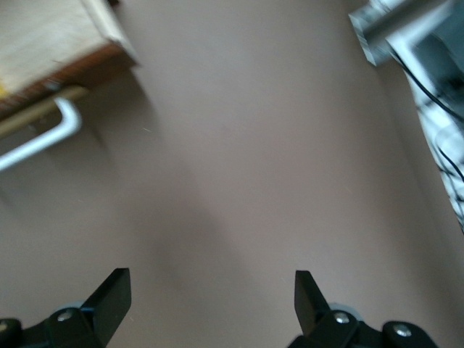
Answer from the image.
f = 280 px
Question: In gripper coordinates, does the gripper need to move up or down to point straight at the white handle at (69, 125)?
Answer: up

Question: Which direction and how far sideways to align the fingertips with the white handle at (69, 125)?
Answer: 15.4 cm to the left

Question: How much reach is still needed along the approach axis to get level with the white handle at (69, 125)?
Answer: 13.2 cm

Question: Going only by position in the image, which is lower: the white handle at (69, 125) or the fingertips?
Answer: the fingertips

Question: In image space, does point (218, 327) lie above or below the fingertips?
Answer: below

